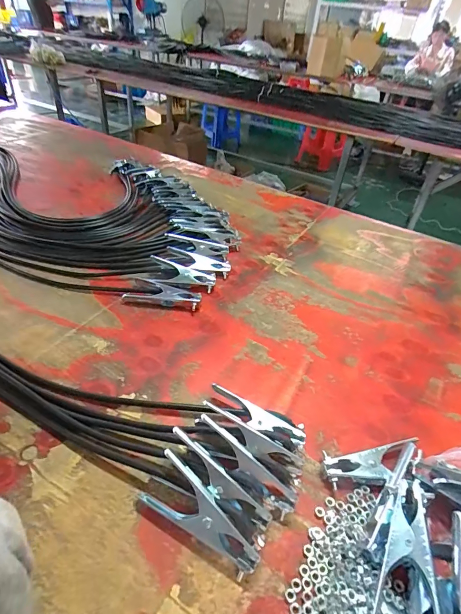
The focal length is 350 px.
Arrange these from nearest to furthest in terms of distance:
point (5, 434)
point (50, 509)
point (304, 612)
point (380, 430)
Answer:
point (304, 612) → point (50, 509) → point (5, 434) → point (380, 430)

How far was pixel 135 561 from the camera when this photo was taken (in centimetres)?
34.2

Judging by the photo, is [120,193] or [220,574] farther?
[120,193]

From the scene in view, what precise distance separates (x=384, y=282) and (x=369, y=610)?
0.606m

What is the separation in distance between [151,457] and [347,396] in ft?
0.945

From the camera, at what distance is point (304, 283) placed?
73.6cm

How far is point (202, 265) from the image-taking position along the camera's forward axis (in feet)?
2.374

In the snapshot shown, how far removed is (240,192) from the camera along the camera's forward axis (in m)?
1.115

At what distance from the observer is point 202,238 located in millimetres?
793

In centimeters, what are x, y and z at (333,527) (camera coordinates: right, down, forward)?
(11.0, 23.5, 37.5)

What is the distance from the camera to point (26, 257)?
0.718 meters

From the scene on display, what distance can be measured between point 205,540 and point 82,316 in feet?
1.318

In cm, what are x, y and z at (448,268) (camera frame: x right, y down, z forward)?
(52.5, -9.4, 84.7)

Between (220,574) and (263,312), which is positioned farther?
(263,312)

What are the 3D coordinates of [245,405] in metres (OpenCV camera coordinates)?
(0.021, 0.131, 0.466)

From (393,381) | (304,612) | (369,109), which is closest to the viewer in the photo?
(304,612)

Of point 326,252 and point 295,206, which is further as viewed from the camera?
point 295,206

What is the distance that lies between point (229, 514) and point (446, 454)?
27.2cm

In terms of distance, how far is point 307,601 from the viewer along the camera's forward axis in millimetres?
324

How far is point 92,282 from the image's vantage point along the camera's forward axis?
674mm

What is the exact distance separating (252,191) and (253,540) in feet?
3.220

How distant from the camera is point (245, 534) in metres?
0.342

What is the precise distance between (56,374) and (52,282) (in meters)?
0.240
